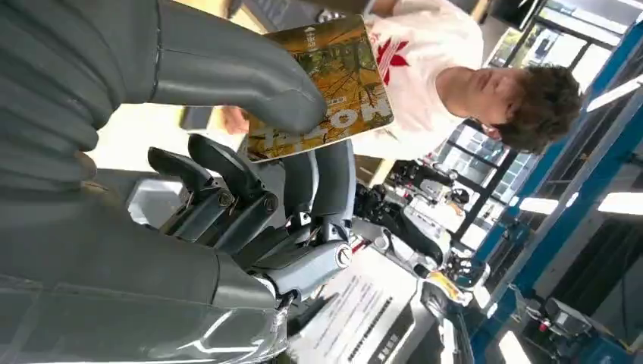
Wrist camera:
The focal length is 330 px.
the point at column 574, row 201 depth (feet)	11
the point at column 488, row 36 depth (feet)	9
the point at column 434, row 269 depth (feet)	6
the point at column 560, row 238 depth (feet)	12
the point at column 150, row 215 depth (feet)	5
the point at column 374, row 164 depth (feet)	9
